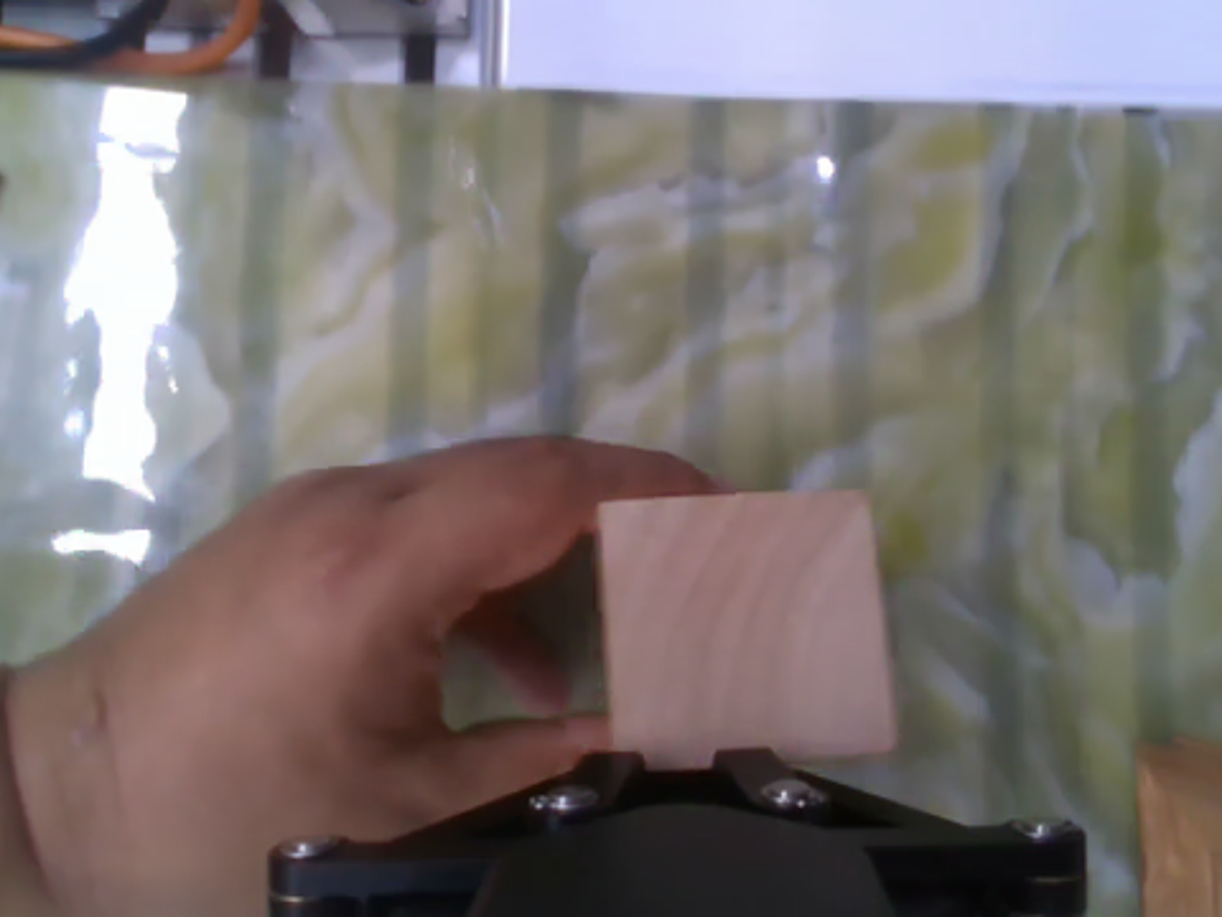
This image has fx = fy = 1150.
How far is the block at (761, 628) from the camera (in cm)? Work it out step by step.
Real size ≈ 4.7 cm
Endpoints: (605, 638), (884, 621)
Size in the image = √((884 − 605)² + (638 − 621)²) = 280 px
Distance = focal length × real size / size in the image = 1150 × 4.7 / 280 = 19.3 cm
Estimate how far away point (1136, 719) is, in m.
0.304
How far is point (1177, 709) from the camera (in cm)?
30.4
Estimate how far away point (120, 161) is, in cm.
31.3
